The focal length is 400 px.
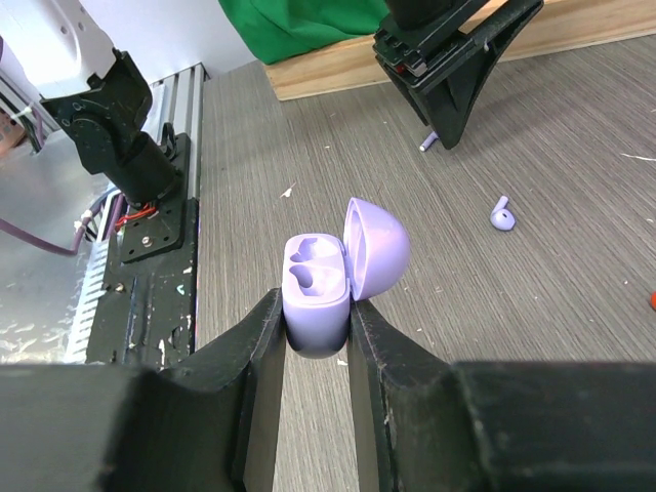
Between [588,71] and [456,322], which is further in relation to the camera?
[588,71]

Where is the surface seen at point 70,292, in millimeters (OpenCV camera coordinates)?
(-260, 43, 411)

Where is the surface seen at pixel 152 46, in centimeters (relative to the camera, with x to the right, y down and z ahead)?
(-27.4, -32.8, 64.2)

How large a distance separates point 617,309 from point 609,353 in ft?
0.095

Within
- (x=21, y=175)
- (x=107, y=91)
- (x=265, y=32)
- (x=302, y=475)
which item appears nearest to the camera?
(x=302, y=475)

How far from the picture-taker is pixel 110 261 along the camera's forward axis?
41.7 centimetres

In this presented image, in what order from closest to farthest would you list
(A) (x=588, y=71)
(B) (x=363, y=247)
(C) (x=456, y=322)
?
(B) (x=363, y=247)
(C) (x=456, y=322)
(A) (x=588, y=71)

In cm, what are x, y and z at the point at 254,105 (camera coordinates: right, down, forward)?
(-8.9, -19.2, 52.9)

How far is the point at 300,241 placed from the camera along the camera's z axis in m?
0.135

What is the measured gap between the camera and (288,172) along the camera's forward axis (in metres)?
0.420

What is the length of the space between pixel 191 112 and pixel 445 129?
0.387 m

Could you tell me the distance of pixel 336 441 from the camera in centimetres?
24.7

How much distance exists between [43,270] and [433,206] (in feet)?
1.402

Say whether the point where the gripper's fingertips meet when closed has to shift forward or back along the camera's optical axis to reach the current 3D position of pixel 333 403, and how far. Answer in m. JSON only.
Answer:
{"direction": "forward", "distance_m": 0.112}

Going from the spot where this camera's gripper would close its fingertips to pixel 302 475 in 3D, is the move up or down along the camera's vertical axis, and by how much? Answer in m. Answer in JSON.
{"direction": "down", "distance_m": 0.118}

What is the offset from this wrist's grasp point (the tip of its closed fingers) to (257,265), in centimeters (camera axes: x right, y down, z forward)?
(-5.5, -0.4, 20.6)

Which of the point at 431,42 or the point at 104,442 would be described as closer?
the point at 104,442

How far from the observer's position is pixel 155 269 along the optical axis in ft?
1.286

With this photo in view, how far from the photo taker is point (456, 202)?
0.328 m

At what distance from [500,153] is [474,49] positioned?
0.102 meters

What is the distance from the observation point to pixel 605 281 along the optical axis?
0.253 meters

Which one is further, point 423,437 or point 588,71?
point 588,71

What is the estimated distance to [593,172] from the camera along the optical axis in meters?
0.304

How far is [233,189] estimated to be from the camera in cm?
43.4

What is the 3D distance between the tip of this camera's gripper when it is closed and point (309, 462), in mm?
147

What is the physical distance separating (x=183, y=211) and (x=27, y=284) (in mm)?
199

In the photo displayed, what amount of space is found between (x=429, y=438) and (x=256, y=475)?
0.161 feet
